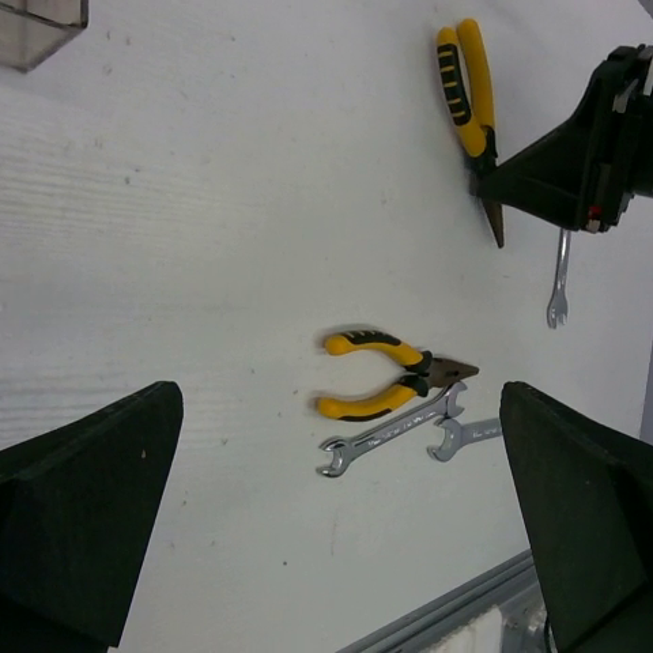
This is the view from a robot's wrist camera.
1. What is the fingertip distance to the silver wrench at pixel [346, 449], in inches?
8.0 inches.
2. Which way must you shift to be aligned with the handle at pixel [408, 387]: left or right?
Right.
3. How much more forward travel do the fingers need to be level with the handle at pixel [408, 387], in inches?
4.7 inches.
